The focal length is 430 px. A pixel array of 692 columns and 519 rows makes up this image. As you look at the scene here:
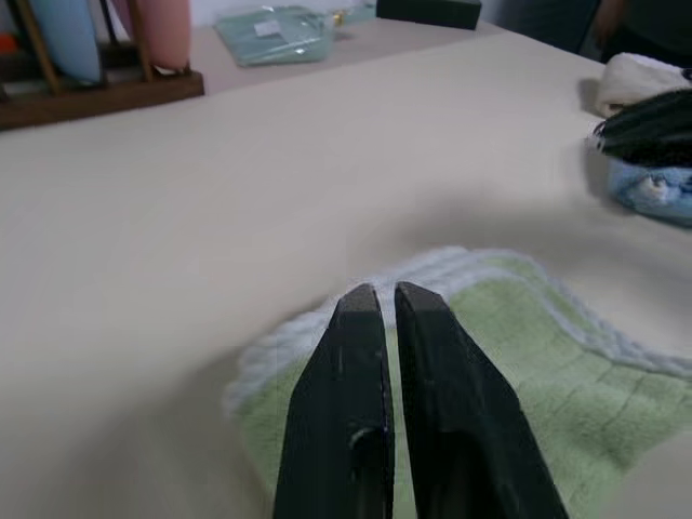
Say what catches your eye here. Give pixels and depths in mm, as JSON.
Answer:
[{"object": "cloth", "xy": [520, 368], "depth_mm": 185}]

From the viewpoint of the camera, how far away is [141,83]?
0.369 meters

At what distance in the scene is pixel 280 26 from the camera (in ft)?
1.678

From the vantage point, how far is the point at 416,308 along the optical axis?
0.263 ft

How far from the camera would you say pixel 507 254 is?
8.75 inches

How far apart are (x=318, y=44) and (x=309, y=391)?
517 mm

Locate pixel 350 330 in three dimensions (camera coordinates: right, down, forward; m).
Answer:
(0.001, 0.012, 0.076)

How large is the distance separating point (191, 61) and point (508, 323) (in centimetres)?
44.1

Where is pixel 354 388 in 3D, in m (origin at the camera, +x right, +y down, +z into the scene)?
(0.001, 0.019, 0.063)

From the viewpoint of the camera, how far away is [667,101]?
0.175 metres

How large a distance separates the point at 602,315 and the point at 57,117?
416 mm

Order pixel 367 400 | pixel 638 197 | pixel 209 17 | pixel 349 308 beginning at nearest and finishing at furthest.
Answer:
pixel 367 400
pixel 349 308
pixel 638 197
pixel 209 17

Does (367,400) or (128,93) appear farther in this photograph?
(128,93)

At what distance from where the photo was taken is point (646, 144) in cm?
17.8

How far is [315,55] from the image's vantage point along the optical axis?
0.501 meters

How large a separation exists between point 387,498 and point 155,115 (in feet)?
1.265

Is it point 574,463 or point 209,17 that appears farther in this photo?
point 209,17

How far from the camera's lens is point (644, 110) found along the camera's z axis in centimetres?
17.6
